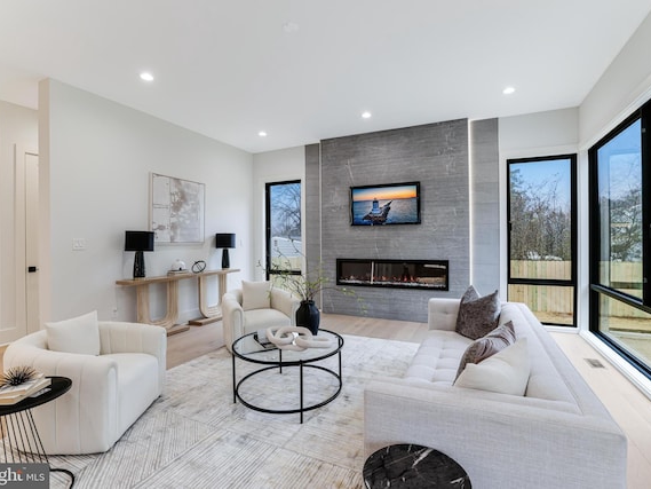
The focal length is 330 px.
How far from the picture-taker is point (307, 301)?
3.05 m

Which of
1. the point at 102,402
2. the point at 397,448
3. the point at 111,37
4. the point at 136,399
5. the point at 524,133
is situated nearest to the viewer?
the point at 397,448

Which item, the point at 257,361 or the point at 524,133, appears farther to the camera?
the point at 524,133

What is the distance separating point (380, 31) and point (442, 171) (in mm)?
2543

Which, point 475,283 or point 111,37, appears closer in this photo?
point 111,37

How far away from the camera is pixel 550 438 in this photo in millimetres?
1129

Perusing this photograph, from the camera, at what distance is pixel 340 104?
425 cm

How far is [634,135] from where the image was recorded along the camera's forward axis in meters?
3.04

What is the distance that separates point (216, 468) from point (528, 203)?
4.80m

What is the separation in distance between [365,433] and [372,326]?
3.42 m

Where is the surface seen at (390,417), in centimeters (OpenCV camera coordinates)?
(28, 72, 137)

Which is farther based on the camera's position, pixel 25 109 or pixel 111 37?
pixel 25 109

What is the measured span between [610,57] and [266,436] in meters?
4.47

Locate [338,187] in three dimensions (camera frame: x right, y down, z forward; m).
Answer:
(0.23, -0.98, 5.60)

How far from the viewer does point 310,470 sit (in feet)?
5.92

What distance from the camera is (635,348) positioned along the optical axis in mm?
3102

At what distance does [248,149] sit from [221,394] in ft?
16.0

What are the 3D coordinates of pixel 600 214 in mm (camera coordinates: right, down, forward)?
(3411, -370, 3945)

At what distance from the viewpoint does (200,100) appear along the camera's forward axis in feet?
13.6

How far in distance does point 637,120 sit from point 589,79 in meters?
0.87

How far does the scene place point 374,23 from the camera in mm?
2643

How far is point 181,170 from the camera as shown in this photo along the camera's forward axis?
514cm

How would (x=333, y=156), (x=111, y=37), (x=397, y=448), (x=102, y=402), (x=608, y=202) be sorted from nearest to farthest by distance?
1. (x=397, y=448)
2. (x=102, y=402)
3. (x=111, y=37)
4. (x=608, y=202)
5. (x=333, y=156)
